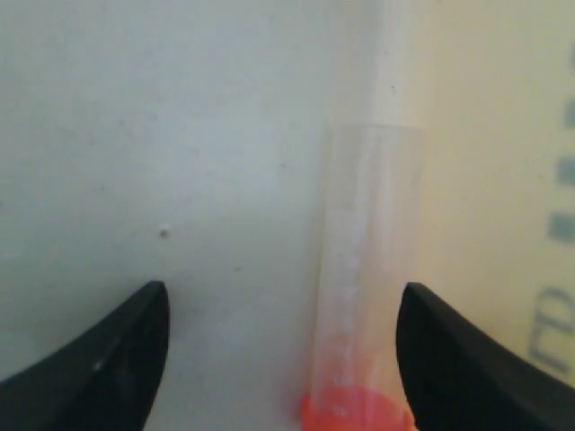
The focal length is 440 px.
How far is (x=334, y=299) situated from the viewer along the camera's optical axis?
0.135 m

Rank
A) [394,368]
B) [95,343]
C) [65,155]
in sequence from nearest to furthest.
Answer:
1. [95,343]
2. [65,155]
3. [394,368]

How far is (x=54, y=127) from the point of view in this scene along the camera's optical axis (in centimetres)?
10.7

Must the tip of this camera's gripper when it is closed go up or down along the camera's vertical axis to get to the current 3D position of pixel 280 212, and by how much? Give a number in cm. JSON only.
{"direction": "up", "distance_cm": 2.8}

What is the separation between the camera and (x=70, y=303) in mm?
113

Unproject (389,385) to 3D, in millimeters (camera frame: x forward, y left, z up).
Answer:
(141, -33, -59)

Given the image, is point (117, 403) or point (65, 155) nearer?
point (117, 403)

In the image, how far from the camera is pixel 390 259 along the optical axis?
0.455 ft

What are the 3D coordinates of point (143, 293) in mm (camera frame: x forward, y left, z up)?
(106, 34, -23)

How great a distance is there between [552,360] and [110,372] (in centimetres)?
9.7

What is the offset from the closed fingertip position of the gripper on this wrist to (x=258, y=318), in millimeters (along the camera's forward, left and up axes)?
(9, 8, -3)

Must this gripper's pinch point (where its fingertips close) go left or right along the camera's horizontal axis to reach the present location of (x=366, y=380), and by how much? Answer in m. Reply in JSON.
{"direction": "right", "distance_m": 0.025}

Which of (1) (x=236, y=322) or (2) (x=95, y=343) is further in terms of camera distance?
(1) (x=236, y=322)

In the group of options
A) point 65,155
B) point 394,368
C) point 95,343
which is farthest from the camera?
point 394,368

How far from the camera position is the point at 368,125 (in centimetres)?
13.2

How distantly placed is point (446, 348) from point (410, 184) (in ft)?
0.192

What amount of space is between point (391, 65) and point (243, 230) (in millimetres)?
65

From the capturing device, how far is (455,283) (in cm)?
13.1

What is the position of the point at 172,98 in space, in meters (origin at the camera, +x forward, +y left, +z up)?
(0.115, 0.029, 0.026)

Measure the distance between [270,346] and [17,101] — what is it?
93mm

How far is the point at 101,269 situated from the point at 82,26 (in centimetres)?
6.0

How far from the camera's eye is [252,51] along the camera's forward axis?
11.9 cm

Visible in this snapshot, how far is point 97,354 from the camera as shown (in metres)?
0.080

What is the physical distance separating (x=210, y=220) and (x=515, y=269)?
0.080 m

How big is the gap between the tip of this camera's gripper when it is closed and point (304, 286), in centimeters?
1.5

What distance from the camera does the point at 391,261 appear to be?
5.46 inches
